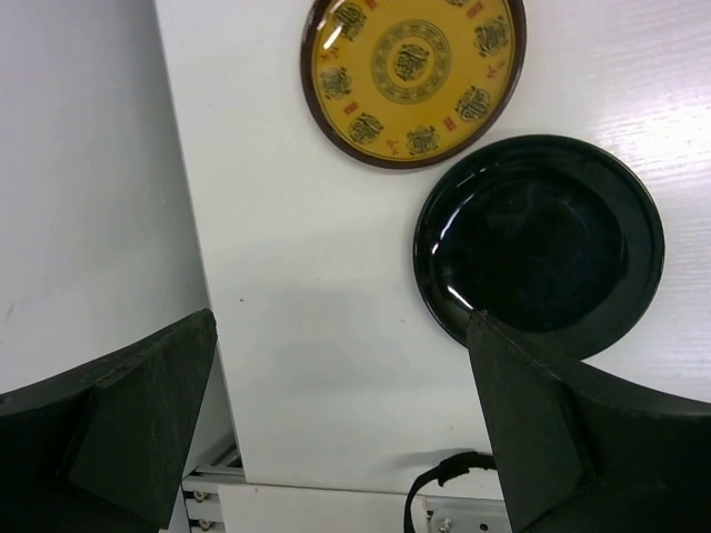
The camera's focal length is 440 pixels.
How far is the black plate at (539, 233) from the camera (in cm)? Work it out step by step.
Real size ≈ 14.8 cm
Edges: (415, 229), (662, 258)
Apparent size = √((662 − 415)² + (258 − 229)²) = 249 px
Depth = focal length × real size ÷ apparent size = 440 × 14.8 ÷ 249 = 26.2 cm
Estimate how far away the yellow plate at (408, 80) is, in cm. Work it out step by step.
Real size ≈ 14.3 cm
Edges: (303, 84), (514, 84)
Apparent size = 514 − 303 = 211 px
Depth = focal length × real size ÷ apparent size = 440 × 14.3 ÷ 211 = 29.8 cm
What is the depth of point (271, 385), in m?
0.372
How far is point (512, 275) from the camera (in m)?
0.292
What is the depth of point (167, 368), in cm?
11.2
